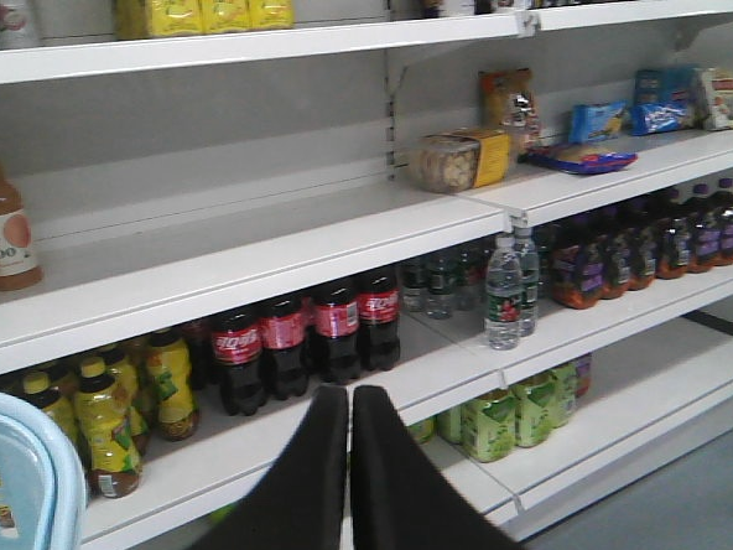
**Question:** how far is the light blue basket at (32, 445) off the gripper centerline, left or right? No need to be exact.
**Answer:** Probably 13 cm to the left.

**Question:** Could you estimate how far the light blue basket at (32, 445) is from the camera? No need to be exact.
**Answer:** Close to 25 cm.

**Question:** What vertical offset, in the gripper frame, lies between the light blue basket at (32, 445) and the gripper's approach axis? No need to be exact.
**Answer:** About 8 cm down.

